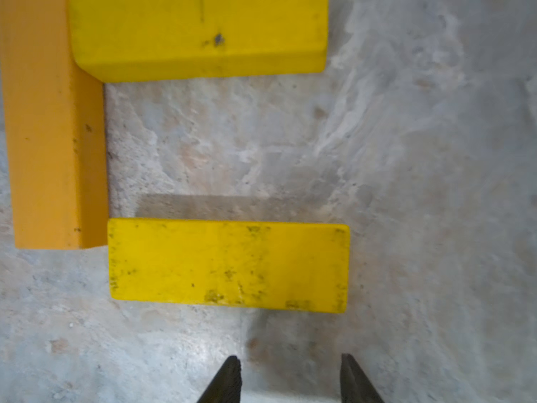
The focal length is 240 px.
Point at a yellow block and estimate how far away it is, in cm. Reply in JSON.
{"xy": [231, 263], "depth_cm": 8.9}
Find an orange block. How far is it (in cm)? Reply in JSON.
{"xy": [52, 94], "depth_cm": 8.9}
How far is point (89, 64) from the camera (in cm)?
8.8
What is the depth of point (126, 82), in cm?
10.1
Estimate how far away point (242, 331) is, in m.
0.107
